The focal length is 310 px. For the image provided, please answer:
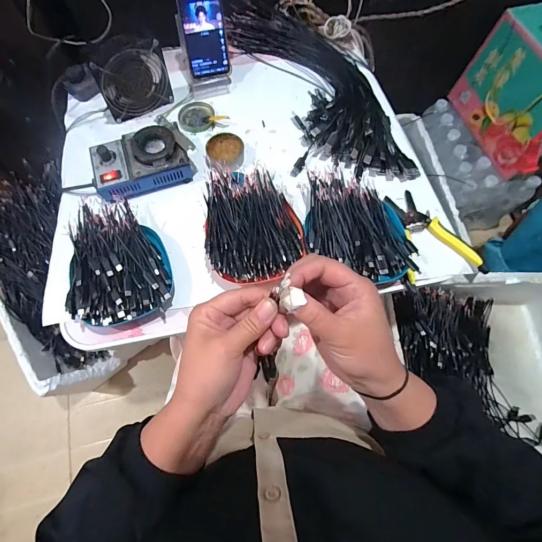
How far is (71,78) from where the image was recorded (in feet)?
1.75

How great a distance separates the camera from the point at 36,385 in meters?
0.64

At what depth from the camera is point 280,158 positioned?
1.756ft

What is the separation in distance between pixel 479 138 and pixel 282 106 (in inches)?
25.57

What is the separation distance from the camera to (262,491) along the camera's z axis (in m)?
0.25

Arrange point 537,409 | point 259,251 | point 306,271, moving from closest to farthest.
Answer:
point 306,271 → point 259,251 → point 537,409

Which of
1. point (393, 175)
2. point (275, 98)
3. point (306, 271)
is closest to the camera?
point (306, 271)

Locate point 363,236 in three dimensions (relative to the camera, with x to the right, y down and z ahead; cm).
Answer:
(12.3, -4.8, 43.8)

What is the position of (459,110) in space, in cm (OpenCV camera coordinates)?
(53.5, -46.6, 94.5)

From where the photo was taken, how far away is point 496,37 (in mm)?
801

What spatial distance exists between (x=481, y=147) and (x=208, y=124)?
0.79 meters

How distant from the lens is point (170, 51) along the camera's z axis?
61.5 centimetres

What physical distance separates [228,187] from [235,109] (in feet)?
0.72

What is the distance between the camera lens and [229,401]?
0.26 meters

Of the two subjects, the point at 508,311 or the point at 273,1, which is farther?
the point at 508,311

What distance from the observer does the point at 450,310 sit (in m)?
0.70

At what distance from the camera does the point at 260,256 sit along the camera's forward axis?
1.339 ft

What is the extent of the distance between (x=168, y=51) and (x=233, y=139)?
0.29 m

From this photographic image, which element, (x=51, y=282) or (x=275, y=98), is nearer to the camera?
(x=51, y=282)

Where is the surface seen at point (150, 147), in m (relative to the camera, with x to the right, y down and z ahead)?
(-0.193, -0.195, 0.468)

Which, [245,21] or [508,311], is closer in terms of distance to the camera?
[245,21]

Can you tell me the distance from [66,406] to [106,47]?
86.8 cm

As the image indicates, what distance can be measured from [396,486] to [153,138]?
20.65 inches
